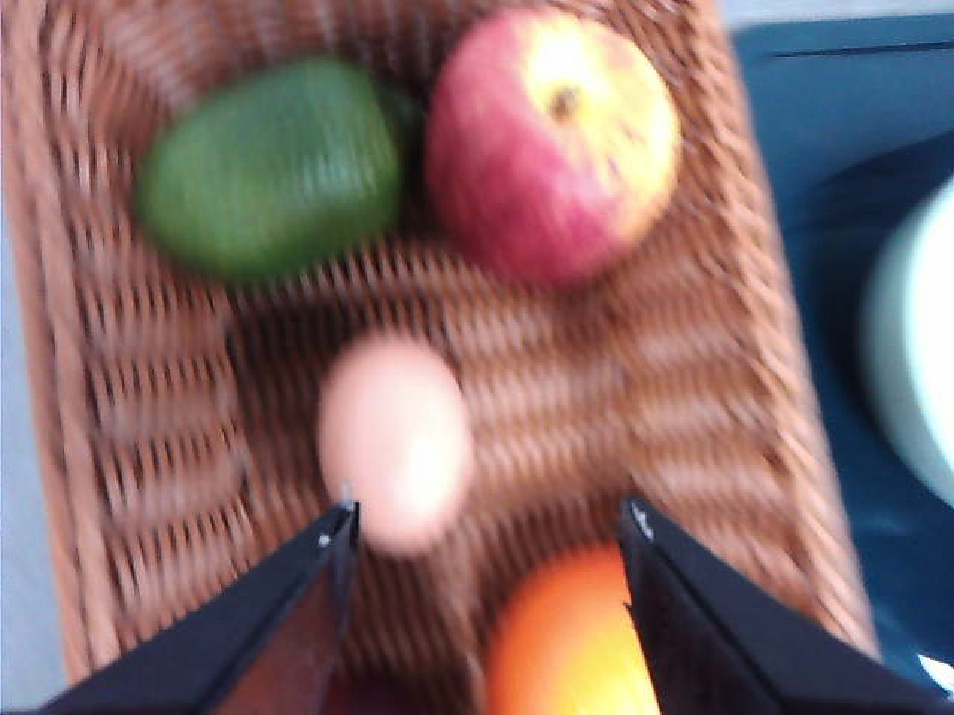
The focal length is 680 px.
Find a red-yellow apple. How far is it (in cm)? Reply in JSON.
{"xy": [555, 122], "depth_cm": 17.1}
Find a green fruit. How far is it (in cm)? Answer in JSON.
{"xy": [279, 172], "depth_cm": 17.4}
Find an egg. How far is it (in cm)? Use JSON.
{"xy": [395, 450], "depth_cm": 18.8}
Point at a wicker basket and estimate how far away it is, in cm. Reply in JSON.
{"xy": [653, 383], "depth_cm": 22.6}
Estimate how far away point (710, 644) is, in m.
0.09
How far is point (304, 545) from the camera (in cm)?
10.6
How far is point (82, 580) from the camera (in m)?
0.16
